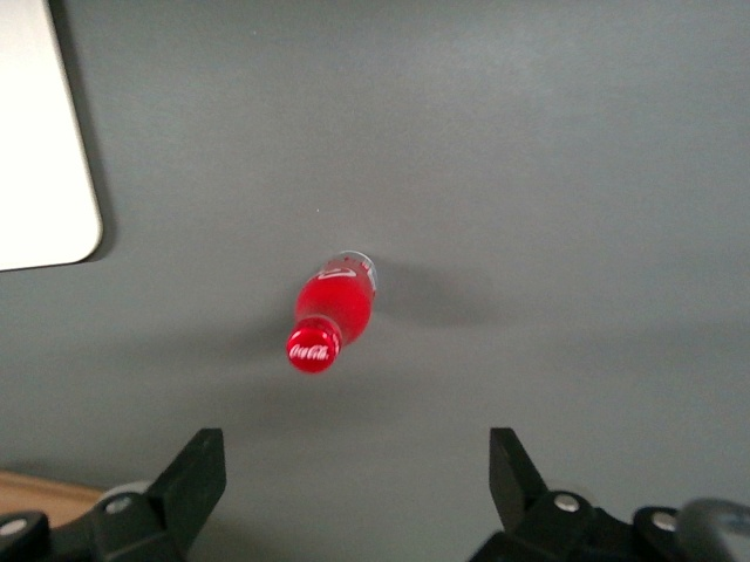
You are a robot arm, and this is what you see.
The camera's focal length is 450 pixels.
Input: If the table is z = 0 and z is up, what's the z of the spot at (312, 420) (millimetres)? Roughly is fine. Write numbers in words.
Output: zero millimetres
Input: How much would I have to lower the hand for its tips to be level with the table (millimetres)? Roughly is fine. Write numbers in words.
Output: two hundred fifty-six millimetres
